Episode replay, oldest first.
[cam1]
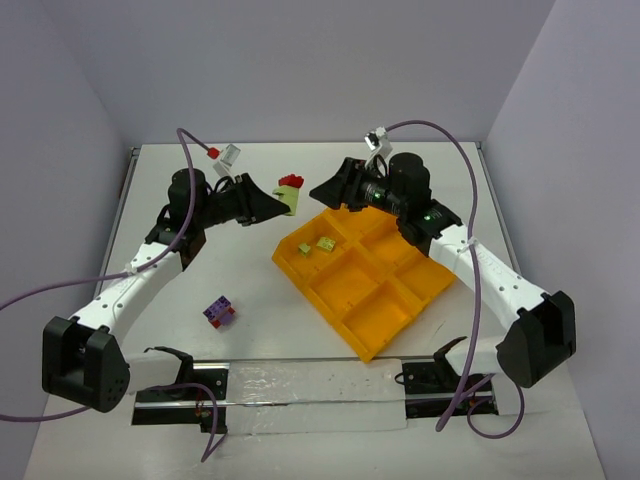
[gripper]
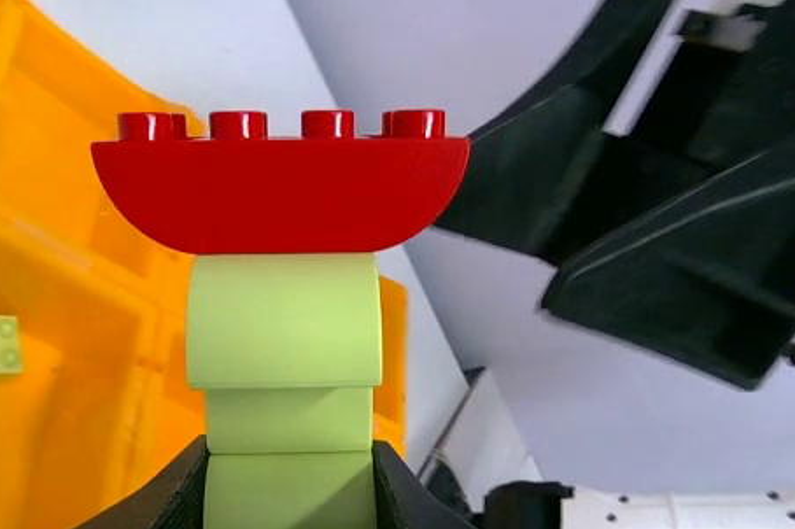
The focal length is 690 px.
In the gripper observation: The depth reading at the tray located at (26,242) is 31.8 cm.
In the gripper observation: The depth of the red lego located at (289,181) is 11.1 cm.
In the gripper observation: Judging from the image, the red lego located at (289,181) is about 6.0 cm long.
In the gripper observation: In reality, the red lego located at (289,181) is 1.8 cm wide.
